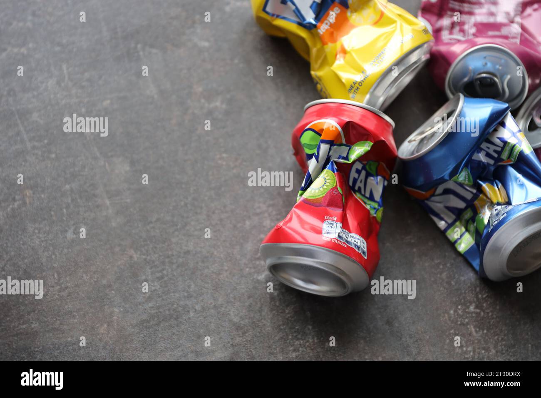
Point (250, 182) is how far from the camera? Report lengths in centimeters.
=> 48.5 cm
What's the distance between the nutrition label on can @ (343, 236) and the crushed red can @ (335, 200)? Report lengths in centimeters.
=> 2.2 cm
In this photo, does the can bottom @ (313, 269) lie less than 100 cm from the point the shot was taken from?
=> yes
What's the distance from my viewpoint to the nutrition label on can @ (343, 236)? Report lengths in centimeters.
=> 41.8 cm
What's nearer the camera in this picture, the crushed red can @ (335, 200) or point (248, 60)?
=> the crushed red can @ (335, 200)
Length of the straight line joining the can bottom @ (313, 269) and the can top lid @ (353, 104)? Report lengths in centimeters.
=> 9.8 cm
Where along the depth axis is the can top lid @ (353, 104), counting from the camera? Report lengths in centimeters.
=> 43.2 cm
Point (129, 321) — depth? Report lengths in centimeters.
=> 46.6 cm
